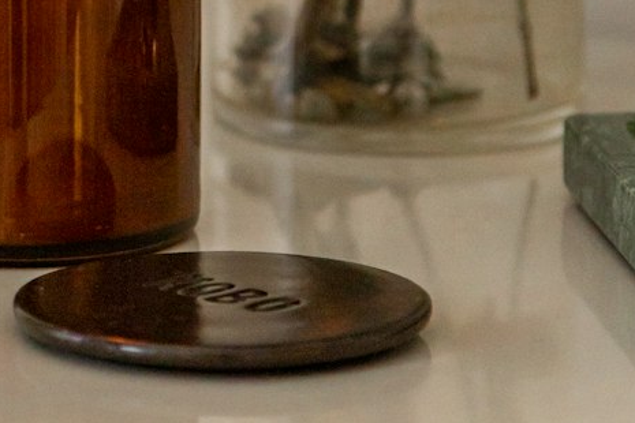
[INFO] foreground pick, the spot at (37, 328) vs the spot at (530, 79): The spot at (37, 328)
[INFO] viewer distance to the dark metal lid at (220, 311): 65.1 centimeters
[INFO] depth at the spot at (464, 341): 66.1 centimeters
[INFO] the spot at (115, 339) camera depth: 63.5 centimeters
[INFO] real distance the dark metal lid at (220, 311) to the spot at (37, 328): 3.7 centimeters
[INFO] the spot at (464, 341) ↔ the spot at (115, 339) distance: 7.5 centimeters
